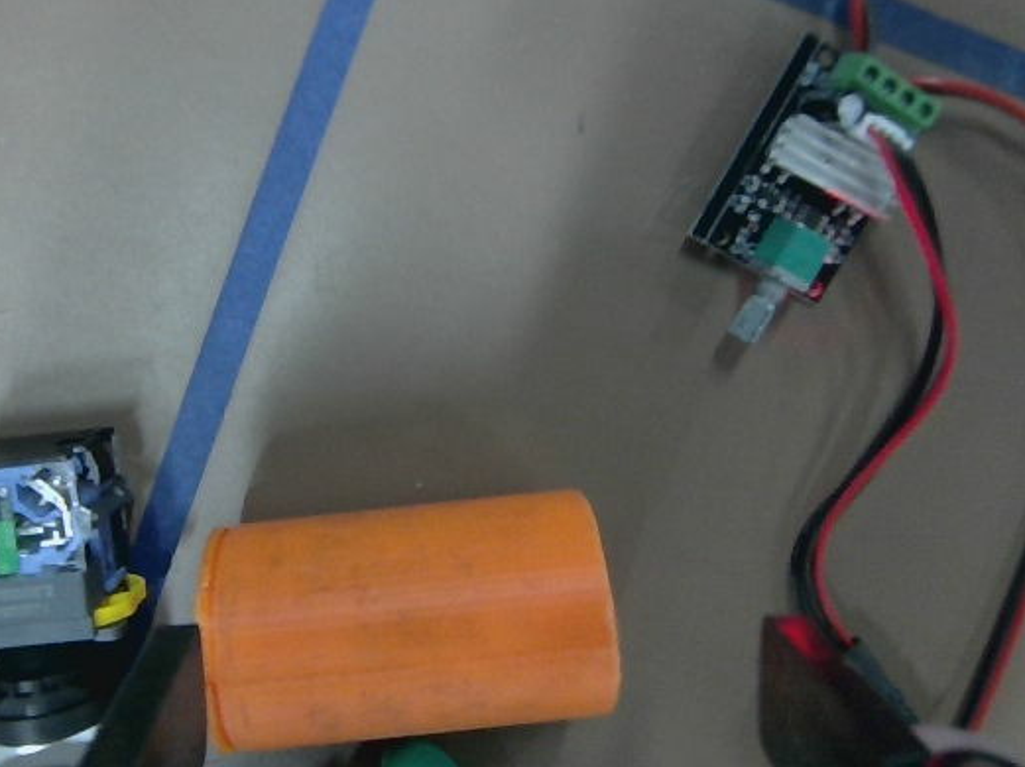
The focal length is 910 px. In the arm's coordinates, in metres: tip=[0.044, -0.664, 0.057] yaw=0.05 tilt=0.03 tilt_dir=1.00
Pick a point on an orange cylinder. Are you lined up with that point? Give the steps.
Orange cylinder: pixel (433, 616)
Going straight down, the gripper lands at: (467, 608)
Error right in the picture ≈ -0.006 m
Error up in the picture ≈ -0.002 m
Picture right, in the arm's axes = (cos(yaw), sin(yaw)) = (cos(0.05), sin(0.05)) = (0.999, 0.050)
Picture up, in the arm's axes = (-sin(yaw), cos(yaw)) = (-0.050, 0.999)
Move = error right × picture right + error up × picture up = -0.006 × (0.999, 0.050) + (-0.002) × (-0.050, 0.999) = (-0.006, -0.002) m
Target = tip + move = (0.044, -0.664) + (-0.006, -0.002) = (0.038, -0.666) m
Distance to move = √((-0.006)² + (-0.002)²) = 0.006 m
Lined up (within 0.02 m)? 0.006 < 0.02, so yes
